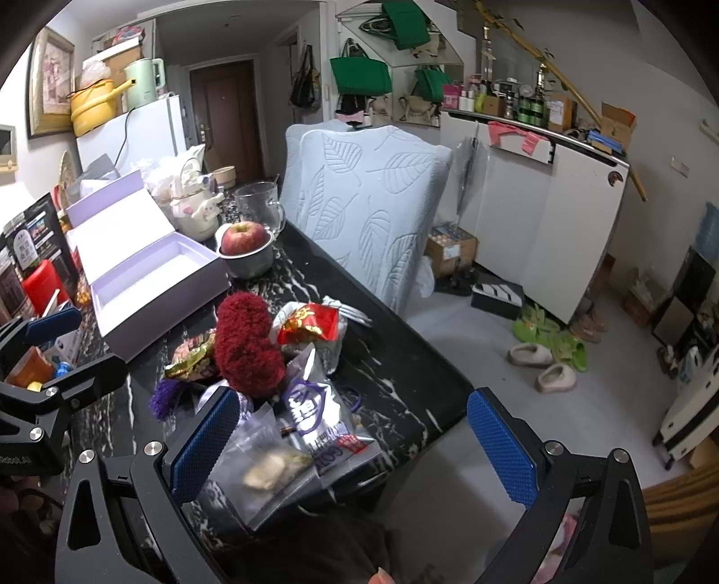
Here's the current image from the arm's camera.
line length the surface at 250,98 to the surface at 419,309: 3.64 meters
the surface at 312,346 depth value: 0.26 meters
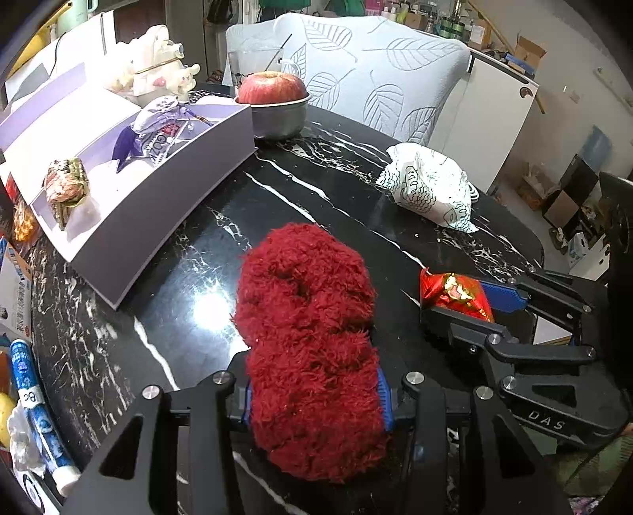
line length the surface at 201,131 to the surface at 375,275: 0.26 meters
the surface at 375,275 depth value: 0.17 meters
